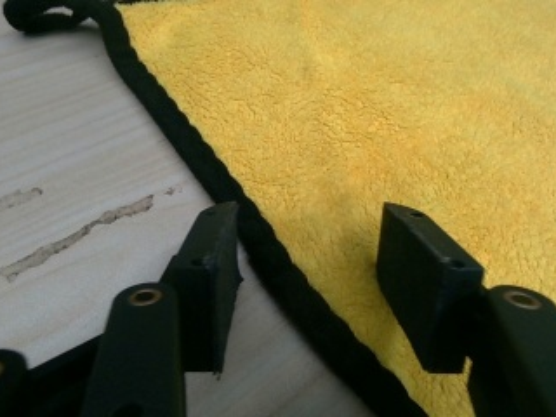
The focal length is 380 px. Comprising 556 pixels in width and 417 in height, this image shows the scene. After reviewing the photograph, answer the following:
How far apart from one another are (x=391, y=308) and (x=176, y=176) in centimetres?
8.1

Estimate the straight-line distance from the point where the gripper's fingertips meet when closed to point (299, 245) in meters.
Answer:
0.006

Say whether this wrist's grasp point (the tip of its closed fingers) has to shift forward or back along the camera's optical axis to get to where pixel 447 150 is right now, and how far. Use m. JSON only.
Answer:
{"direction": "forward", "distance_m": 0.024}

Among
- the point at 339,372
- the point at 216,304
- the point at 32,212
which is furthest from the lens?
the point at 32,212

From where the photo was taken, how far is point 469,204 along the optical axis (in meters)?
0.13

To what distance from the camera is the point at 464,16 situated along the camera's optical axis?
7.00 inches

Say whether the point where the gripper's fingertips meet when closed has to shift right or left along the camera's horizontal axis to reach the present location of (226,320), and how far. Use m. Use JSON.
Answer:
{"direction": "left", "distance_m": 0.020}

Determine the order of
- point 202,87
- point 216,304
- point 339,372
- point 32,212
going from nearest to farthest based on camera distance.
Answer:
point 216,304, point 339,372, point 32,212, point 202,87

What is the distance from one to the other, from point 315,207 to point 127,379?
8.4 cm

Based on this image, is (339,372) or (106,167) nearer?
(339,372)

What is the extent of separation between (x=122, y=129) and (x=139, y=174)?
0.92 inches

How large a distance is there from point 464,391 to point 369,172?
7.1 cm

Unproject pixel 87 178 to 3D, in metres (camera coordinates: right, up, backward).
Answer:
(-0.065, 0.010, -0.129)

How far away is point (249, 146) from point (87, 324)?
0.08 meters

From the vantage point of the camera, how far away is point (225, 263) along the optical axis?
0.08m

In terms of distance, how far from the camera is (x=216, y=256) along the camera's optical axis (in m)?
0.07

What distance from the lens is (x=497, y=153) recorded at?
0.14 meters

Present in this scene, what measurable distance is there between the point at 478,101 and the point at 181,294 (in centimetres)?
13.9

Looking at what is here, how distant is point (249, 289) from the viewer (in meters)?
0.11

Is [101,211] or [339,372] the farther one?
[101,211]

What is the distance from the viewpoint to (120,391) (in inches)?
1.89

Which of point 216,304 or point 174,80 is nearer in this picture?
point 216,304

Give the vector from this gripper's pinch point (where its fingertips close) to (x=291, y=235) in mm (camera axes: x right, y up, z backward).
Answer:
(-5, -1, -5)

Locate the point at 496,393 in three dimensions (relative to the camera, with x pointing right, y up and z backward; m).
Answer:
(0.037, -0.031, -0.063)

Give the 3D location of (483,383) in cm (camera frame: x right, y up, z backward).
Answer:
(3.6, -3.1, -6.6)

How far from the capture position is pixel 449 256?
70 mm

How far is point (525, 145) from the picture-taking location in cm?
14.0
